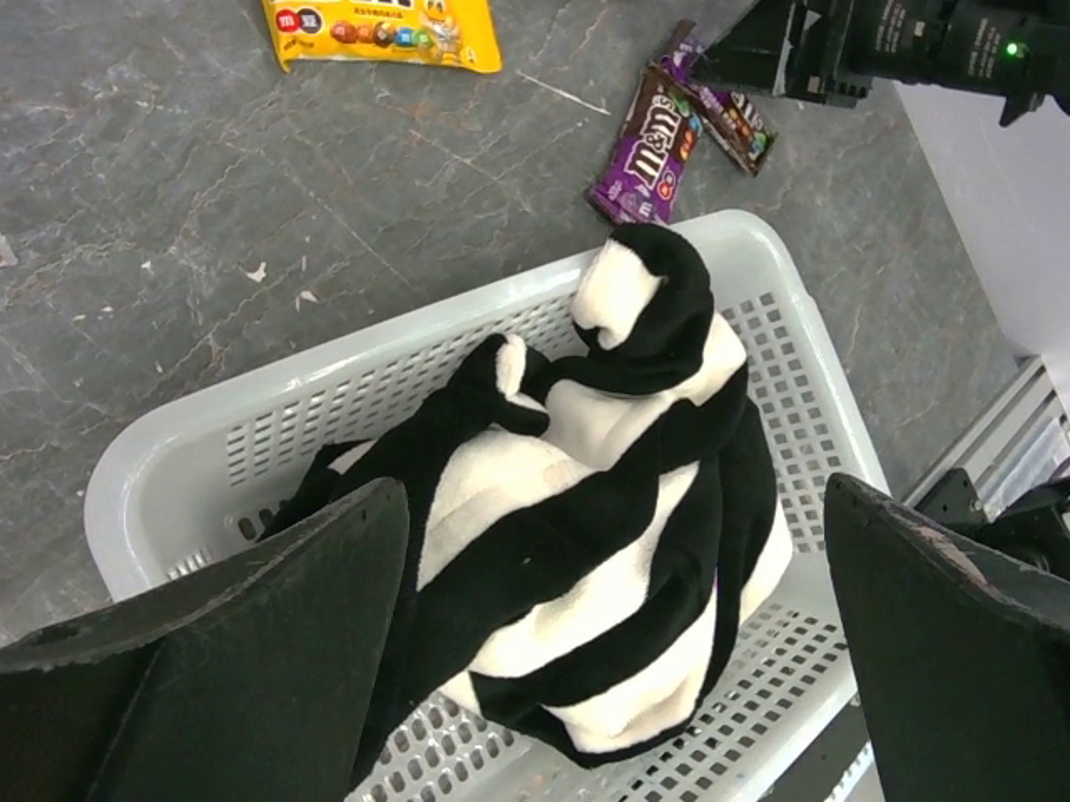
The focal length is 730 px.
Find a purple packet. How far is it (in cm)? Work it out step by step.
Location: (632, 196)
Endpoints: (621, 137), (685, 166)
Span in pixels = √((685 − 621)² + (166 − 137)²) = 70 px
Real span ≈ 4.7 cm
Depth = focal length × real span ÷ span in pixels = 730 × 4.7 ÷ 70 = 49.0 cm
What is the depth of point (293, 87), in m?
0.376
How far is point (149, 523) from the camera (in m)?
0.235
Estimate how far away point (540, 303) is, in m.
0.329
